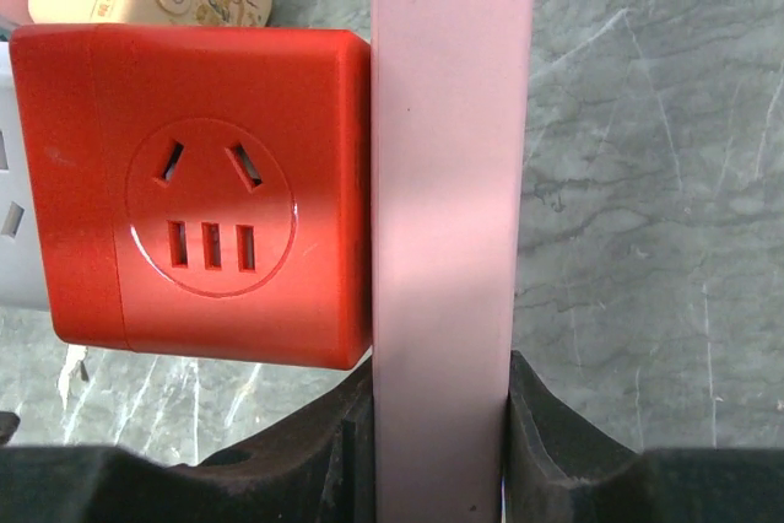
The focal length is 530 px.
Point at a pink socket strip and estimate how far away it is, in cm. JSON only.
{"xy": [449, 43], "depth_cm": 8.8}
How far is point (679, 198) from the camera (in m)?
0.18
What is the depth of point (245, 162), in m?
0.09
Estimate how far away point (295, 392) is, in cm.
21.7
